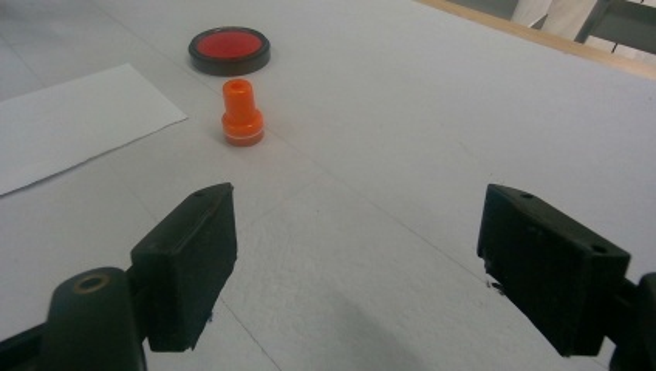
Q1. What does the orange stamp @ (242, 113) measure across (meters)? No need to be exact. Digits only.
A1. 0.02

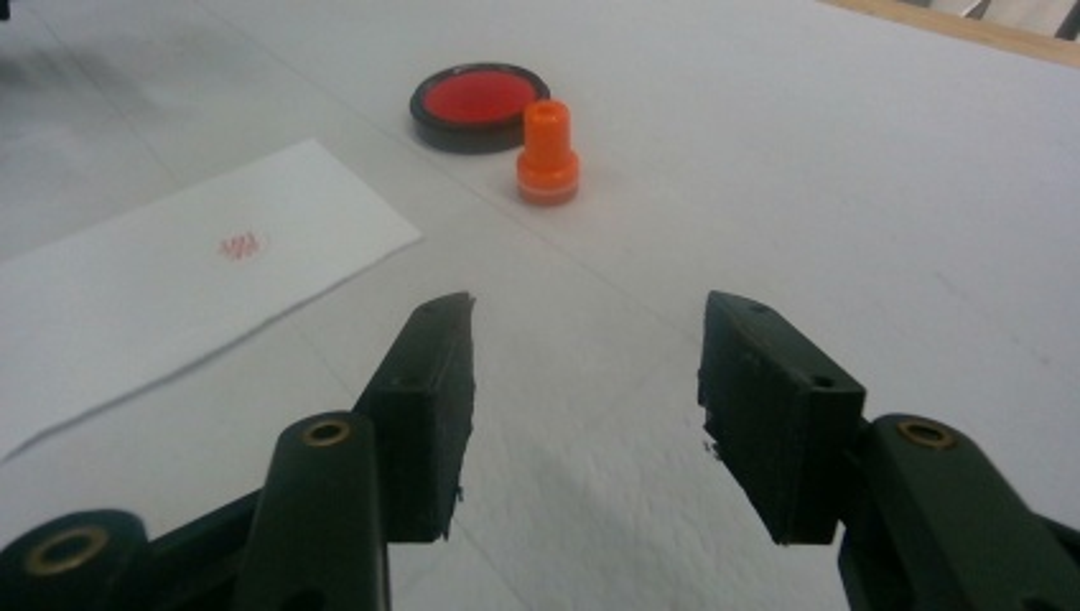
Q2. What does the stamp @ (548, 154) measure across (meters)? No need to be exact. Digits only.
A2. 0.02

